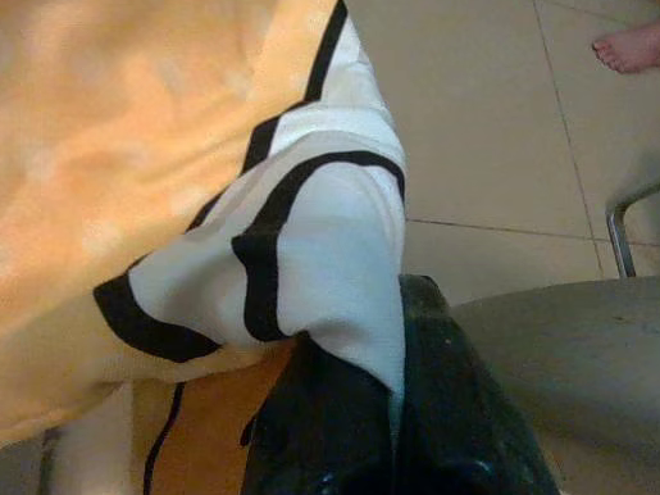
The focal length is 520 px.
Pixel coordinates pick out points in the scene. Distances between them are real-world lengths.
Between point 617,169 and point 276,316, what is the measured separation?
3.399ft

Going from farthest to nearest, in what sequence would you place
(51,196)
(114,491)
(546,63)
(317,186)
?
(546,63), (114,491), (51,196), (317,186)

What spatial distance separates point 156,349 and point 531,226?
0.84 m

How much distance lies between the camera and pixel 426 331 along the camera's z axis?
0.07 m

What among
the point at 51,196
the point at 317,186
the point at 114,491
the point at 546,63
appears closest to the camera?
the point at 317,186

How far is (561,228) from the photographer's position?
0.87 metres

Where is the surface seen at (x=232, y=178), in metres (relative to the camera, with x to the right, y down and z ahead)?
(-0.024, -0.017, 0.127)

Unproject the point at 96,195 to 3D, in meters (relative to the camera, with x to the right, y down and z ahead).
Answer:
(-0.055, -0.012, 0.124)

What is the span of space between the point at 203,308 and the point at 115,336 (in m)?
0.03

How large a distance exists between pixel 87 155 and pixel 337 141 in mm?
65

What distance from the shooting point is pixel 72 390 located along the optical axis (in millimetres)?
107

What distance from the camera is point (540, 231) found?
855mm

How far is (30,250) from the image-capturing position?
116 mm

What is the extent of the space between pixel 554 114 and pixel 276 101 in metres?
0.92

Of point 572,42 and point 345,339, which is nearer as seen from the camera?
point 345,339

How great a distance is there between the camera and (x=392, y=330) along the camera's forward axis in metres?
0.07

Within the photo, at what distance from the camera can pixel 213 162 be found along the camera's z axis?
0.427 ft

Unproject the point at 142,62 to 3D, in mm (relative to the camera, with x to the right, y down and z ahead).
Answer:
(-49, -49, 137)

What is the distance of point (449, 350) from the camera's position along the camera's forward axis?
0.07 metres

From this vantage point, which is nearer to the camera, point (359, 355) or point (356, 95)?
point (359, 355)

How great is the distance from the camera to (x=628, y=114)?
39.56 inches

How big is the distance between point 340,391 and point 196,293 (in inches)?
1.25
